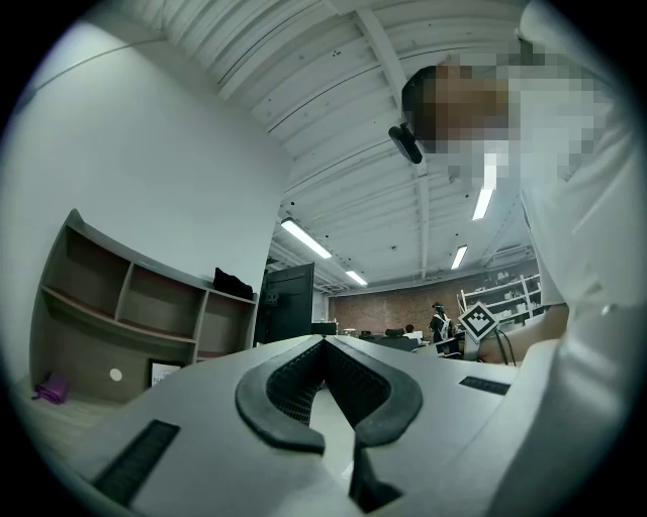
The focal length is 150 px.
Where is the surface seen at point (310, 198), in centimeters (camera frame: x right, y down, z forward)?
(-15.7, -89.5, 214.7)

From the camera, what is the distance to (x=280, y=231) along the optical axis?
285.0 centimetres

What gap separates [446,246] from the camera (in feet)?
9.926

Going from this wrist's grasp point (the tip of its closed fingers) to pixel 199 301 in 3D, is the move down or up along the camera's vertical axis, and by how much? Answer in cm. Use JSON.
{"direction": "down", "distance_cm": 13.2}

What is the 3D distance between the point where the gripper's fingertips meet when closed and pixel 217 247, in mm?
848

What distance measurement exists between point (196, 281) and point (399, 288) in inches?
203.38

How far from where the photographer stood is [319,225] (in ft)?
8.872

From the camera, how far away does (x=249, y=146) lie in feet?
3.355

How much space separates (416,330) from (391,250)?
2723 millimetres

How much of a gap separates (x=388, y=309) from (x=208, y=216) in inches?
201.92

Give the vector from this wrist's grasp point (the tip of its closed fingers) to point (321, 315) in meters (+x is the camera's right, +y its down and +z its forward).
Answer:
(0.010, 1.933, 4.999)

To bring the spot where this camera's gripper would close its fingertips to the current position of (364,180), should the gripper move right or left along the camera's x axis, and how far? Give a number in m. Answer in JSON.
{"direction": "right", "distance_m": 0.552}

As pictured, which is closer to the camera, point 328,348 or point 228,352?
point 328,348

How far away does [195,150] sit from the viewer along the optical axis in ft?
2.084

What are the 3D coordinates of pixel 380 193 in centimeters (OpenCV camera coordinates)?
(83.1, -92.4, 195.9)

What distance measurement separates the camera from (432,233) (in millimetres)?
2666

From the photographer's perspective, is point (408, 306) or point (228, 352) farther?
point (408, 306)

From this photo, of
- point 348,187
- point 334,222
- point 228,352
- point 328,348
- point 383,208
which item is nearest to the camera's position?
point 328,348

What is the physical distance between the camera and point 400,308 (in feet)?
14.427

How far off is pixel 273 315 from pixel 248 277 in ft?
1.894

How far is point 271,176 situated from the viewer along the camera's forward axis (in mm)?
1214

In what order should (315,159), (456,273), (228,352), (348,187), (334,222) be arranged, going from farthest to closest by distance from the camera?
1. (456,273)
2. (334,222)
3. (348,187)
4. (315,159)
5. (228,352)

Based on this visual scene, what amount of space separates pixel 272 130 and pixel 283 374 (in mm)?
1929

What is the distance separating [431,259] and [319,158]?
3.772 meters

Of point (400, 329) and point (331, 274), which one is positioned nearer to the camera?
point (400, 329)

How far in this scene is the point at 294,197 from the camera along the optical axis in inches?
83.77

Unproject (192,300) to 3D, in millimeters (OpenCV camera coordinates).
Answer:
(-596, 193, 566)
